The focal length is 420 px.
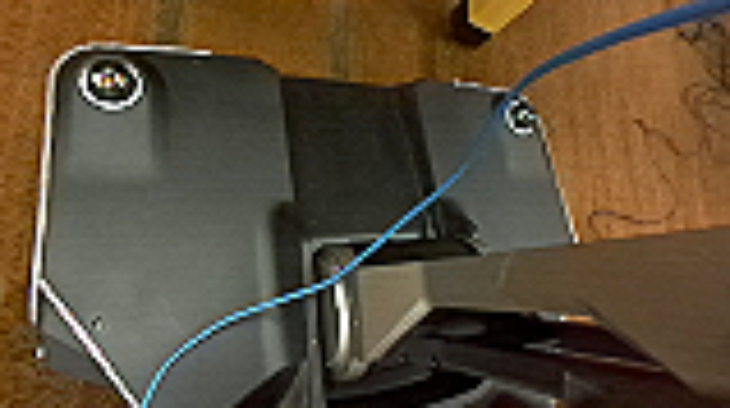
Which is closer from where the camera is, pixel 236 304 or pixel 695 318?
pixel 695 318

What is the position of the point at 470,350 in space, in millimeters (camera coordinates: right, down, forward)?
(69, 96, 270)

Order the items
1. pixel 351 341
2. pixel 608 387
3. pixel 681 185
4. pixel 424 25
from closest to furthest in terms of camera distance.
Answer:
pixel 608 387 < pixel 351 341 < pixel 424 25 < pixel 681 185

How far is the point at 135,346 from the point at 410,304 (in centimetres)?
24.8

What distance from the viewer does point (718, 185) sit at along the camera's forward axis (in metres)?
1.288

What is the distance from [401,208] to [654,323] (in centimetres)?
39.1

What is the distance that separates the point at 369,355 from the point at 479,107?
0.426 meters

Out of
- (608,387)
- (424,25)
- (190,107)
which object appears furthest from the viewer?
(424,25)

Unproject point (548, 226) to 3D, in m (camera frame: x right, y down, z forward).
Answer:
(0.269, 0.034, 0.610)

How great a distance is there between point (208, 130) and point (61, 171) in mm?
137

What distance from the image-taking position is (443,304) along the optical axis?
0.274 meters

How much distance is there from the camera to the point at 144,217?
1.311 feet

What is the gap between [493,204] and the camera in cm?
57.7

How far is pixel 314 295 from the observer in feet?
1.272

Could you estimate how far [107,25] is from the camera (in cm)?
68.3

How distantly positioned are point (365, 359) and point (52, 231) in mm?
295

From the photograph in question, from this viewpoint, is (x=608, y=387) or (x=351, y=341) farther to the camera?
(x=351, y=341)

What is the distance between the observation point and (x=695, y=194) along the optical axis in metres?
1.243

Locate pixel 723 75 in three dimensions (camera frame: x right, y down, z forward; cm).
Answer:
(120.4, -43.3, 139.5)

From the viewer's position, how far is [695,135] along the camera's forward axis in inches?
50.84

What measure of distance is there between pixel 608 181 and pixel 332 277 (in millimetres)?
1022

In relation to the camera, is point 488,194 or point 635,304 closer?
point 635,304

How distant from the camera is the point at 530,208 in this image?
603 millimetres
